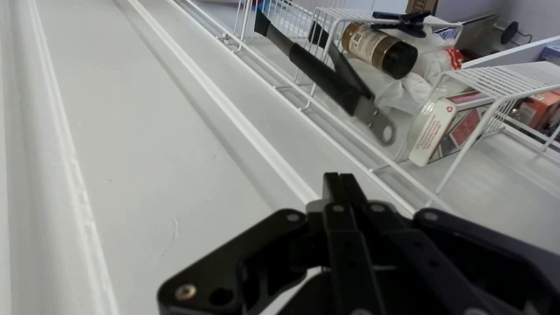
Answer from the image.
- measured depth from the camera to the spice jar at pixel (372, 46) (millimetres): 419
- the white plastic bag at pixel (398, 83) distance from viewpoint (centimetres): 42.7
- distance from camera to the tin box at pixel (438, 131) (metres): 0.282
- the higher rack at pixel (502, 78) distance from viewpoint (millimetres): 313
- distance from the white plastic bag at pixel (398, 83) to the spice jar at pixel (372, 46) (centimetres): 6.0
